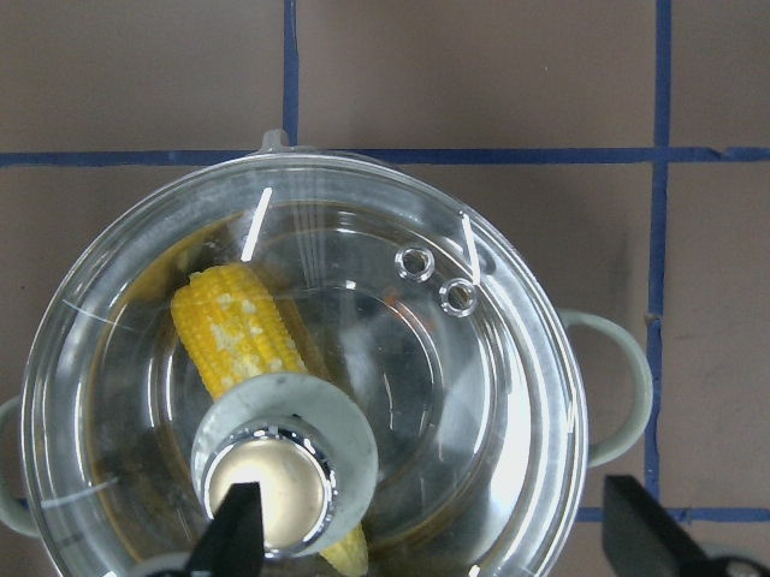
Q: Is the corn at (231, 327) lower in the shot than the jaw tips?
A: no
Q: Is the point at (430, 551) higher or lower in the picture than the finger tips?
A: lower
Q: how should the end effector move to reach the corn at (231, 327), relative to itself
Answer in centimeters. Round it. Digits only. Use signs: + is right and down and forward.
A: -9, -2, 12
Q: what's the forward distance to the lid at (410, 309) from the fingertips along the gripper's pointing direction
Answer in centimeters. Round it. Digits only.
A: 17
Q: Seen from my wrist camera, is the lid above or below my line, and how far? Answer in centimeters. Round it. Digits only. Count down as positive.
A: -3
